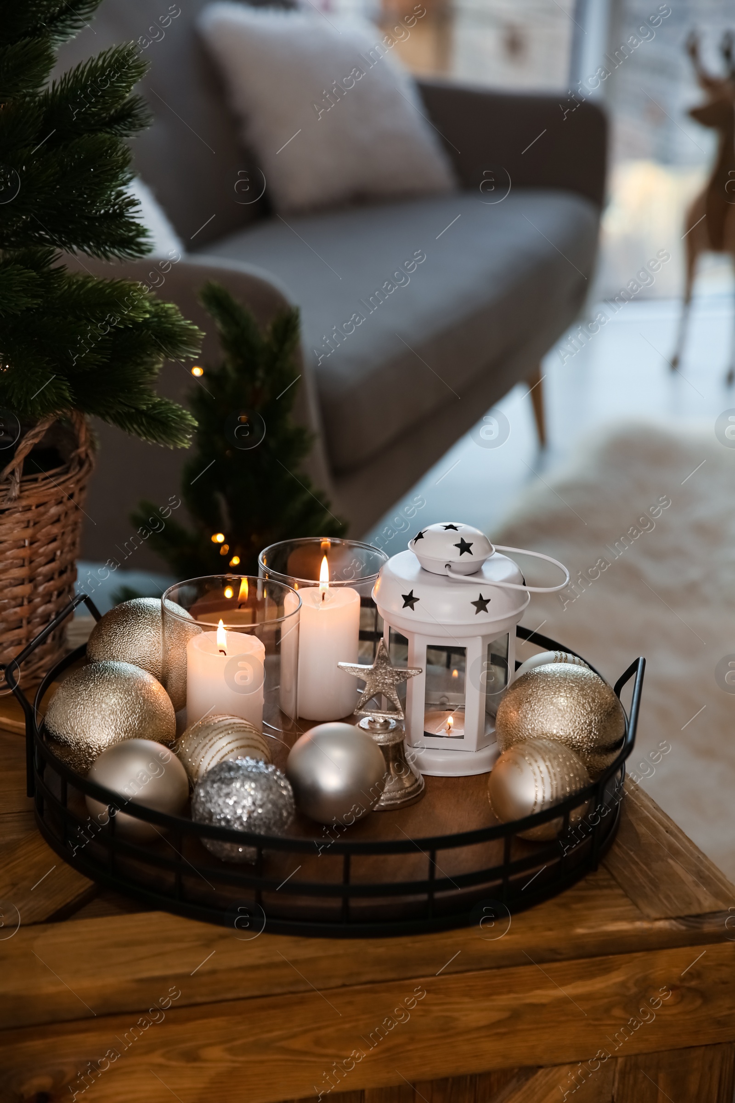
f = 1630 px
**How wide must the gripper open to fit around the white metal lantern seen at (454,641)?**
7.3 cm

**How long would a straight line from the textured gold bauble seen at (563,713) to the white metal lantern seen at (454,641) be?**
7.3 cm

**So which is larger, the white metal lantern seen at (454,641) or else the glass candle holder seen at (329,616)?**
the white metal lantern

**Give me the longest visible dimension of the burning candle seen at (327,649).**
9.8 cm

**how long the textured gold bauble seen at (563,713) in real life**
7.1 cm

